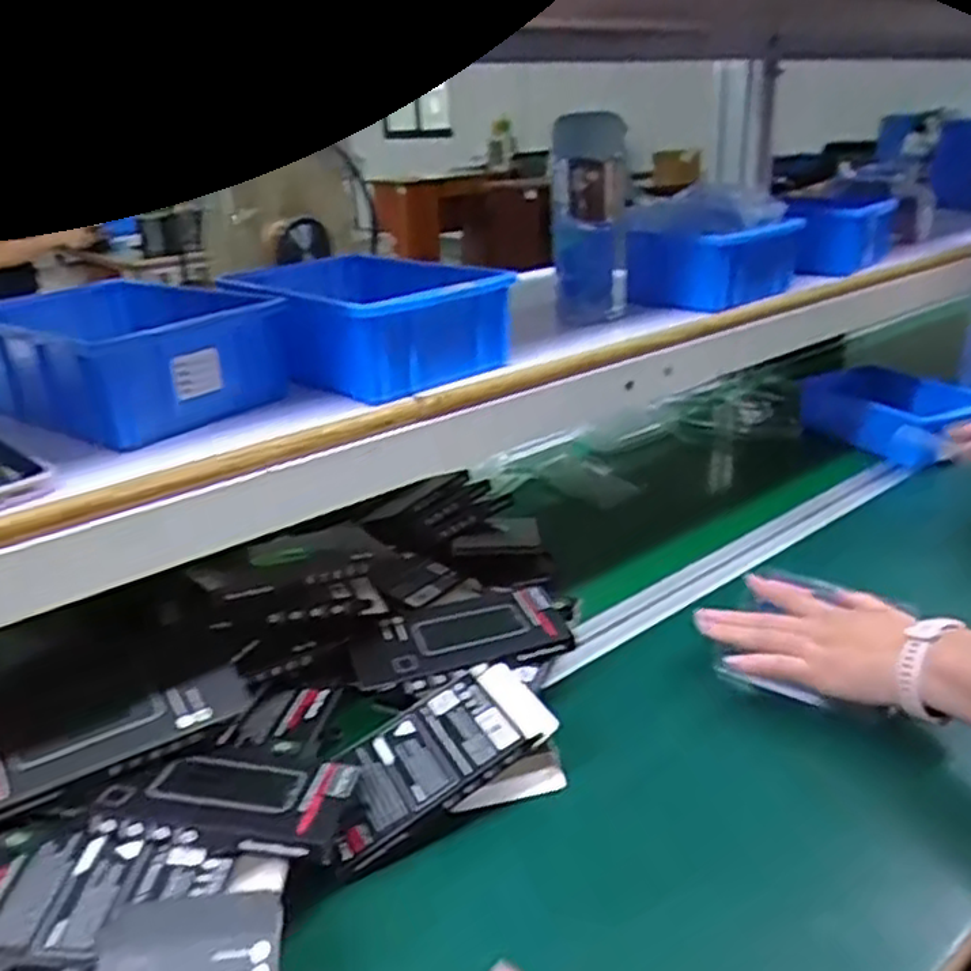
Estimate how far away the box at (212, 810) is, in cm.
47.4
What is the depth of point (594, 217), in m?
0.660
